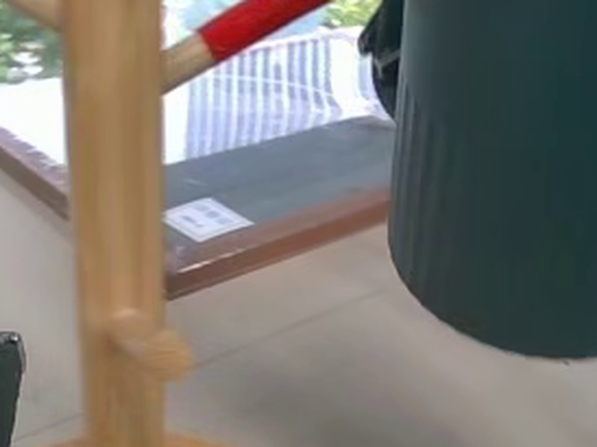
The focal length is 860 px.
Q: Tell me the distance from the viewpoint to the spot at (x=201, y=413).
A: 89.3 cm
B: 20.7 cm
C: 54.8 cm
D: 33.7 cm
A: D
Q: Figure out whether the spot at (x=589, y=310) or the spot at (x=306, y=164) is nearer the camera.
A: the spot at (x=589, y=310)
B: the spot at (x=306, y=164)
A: A
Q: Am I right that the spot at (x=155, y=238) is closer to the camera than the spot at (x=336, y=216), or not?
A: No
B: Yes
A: B
